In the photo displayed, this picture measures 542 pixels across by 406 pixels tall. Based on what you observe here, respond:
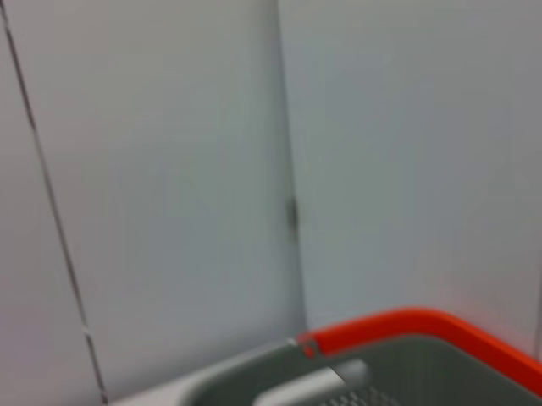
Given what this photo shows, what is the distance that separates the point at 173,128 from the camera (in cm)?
62.2

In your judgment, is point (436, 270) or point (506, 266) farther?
point (436, 270)

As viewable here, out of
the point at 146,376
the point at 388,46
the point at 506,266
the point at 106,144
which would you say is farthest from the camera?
the point at 146,376

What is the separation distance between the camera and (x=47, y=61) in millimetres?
544

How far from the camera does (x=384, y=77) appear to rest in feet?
1.65

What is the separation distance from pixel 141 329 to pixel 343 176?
1.085 feet

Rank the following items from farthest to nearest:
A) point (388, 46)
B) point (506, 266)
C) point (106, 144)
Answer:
point (106, 144), point (388, 46), point (506, 266)

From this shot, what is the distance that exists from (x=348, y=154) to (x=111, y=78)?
0.919 feet

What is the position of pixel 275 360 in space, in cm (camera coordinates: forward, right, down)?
(43.5, -0.1, 13.2)

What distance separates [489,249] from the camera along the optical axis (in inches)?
16.96

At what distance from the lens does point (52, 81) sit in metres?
0.55

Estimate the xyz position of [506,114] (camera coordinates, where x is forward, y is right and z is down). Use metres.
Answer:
(0.391, 0.173, -0.068)

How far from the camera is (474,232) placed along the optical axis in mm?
443

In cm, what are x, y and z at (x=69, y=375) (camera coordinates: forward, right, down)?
(64.7, -25.9, 21.3)

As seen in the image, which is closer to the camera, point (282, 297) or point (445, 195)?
point (445, 195)

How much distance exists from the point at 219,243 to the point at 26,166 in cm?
25.2

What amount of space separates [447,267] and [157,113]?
0.37m

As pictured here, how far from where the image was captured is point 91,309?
637mm

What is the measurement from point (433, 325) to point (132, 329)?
0.39 m

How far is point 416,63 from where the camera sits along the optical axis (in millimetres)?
462

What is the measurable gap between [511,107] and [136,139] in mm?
404

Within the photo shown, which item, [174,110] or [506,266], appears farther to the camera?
[174,110]

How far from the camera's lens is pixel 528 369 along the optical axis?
0.39 meters
